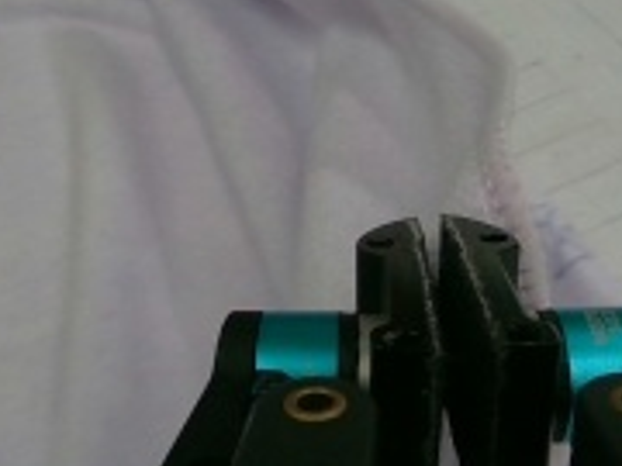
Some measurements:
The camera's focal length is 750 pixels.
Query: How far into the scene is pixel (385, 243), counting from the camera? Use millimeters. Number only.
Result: 104
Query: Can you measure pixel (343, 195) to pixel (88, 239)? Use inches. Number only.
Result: 3.6
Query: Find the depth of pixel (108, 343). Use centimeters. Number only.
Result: 22.9
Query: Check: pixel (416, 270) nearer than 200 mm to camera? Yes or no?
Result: Yes
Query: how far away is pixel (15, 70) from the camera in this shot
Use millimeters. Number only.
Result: 339
